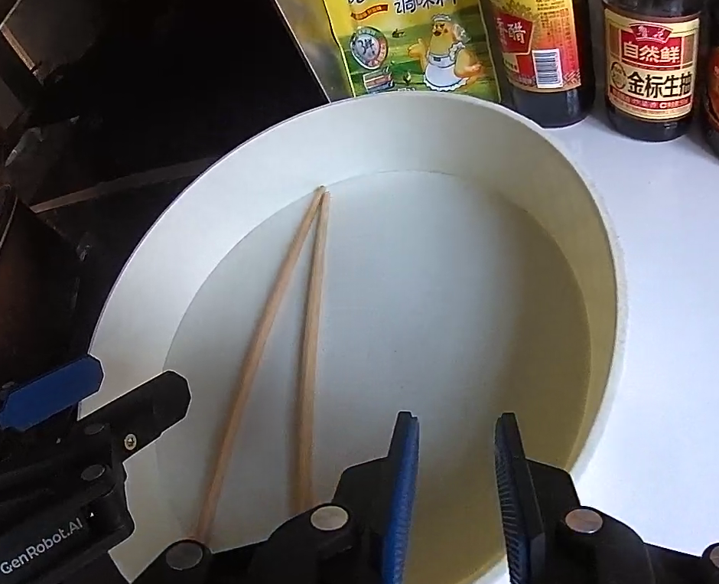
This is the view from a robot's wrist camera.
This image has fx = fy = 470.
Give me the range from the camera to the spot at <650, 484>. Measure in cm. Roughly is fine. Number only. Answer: 17
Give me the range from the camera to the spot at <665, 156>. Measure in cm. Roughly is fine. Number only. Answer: 26
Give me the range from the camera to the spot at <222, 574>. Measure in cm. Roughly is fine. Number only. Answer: 7
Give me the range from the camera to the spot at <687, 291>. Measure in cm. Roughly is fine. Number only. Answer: 21
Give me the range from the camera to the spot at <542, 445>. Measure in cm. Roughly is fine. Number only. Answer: 18
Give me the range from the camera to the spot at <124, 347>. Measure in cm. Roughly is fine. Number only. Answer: 28
